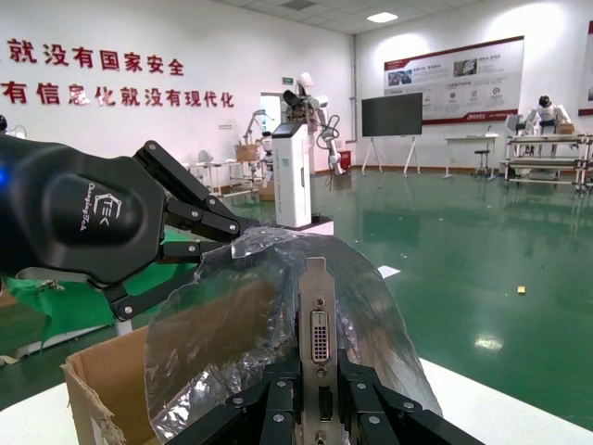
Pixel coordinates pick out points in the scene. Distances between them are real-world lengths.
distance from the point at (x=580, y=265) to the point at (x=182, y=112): 17.2 feet
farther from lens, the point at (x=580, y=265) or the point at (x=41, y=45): the point at (x=41, y=45)
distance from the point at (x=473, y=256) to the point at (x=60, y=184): 10.7 feet
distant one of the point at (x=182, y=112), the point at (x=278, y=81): the point at (x=278, y=81)
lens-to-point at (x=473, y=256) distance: 9.9 feet
